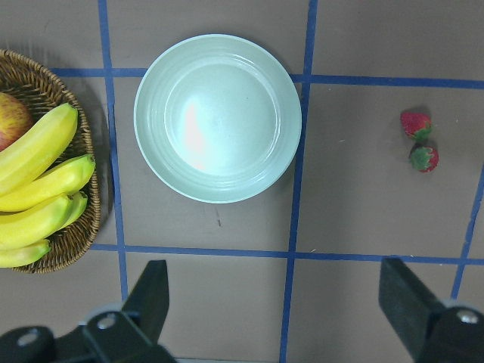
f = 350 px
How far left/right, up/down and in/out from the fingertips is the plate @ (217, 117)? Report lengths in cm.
5.5 cm left, 5.7 cm up and 28.9 cm forward.

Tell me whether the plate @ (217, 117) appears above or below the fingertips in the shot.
Above.

